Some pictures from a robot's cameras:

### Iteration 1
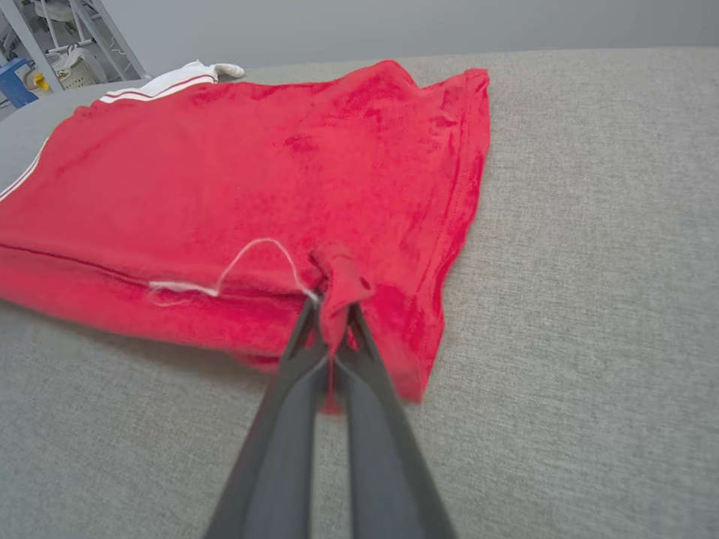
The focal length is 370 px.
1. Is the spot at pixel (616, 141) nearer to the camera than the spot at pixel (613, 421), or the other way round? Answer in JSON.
{"value": "spot at pixel (613, 421)"}
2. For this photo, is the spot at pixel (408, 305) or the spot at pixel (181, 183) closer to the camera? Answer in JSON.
{"value": "spot at pixel (408, 305)"}
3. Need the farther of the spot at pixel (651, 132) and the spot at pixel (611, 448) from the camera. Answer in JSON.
{"value": "spot at pixel (651, 132)"}
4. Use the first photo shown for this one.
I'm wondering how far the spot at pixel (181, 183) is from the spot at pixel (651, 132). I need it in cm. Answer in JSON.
{"value_cm": 28.6}

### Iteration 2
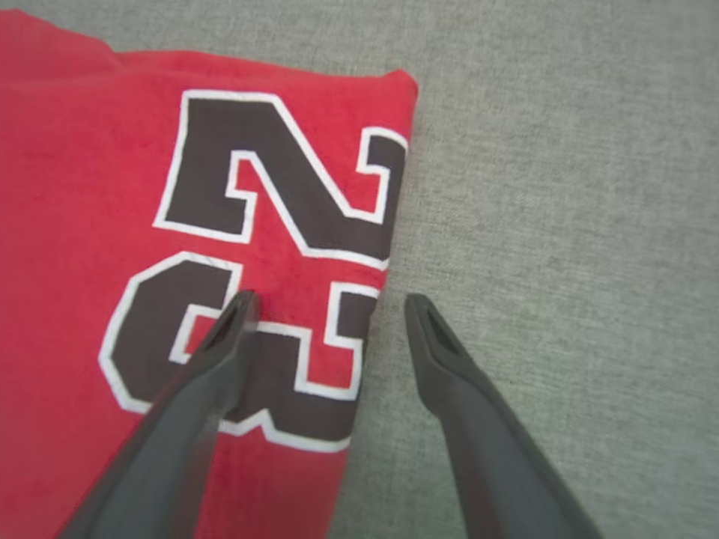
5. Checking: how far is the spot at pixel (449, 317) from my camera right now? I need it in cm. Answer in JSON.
{"value_cm": 11.1}
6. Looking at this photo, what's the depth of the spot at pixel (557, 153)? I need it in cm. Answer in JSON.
{"value_cm": 11.7}
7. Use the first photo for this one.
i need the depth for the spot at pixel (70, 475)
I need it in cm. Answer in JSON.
{"value_cm": 16.1}
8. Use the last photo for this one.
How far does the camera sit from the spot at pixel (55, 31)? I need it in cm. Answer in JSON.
{"value_cm": 12.7}
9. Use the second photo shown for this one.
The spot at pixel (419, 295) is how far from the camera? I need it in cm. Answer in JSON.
{"value_cm": 10.0}
